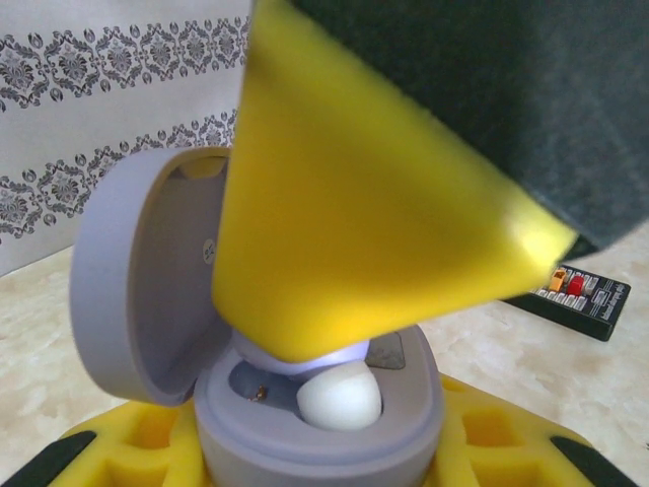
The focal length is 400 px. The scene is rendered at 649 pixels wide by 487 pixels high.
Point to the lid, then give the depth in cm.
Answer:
[133, 283], 4.6 cm

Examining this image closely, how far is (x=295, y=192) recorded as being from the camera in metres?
0.035

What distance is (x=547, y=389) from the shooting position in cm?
28.0

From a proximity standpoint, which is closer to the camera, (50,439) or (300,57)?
(300,57)

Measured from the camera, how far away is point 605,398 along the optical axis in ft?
0.888

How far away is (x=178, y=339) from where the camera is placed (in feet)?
0.228

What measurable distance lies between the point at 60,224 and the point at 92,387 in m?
0.270

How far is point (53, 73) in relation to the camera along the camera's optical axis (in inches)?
17.57

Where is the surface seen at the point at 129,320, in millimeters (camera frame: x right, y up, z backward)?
(-22, -8, -46)

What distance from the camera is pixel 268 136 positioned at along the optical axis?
0.033 m

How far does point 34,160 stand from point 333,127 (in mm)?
540

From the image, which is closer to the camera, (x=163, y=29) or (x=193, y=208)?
(x=193, y=208)

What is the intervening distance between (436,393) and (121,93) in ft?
1.870

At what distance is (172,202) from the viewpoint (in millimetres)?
64

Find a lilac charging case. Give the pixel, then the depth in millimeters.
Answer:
[314,446], 49 millimeters

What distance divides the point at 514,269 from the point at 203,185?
0.057 metres

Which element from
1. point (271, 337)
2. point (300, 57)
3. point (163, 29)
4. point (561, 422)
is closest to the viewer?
point (300, 57)

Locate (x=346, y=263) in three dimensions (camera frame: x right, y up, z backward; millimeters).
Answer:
(3, -2, -38)

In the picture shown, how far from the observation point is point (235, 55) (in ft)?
2.100
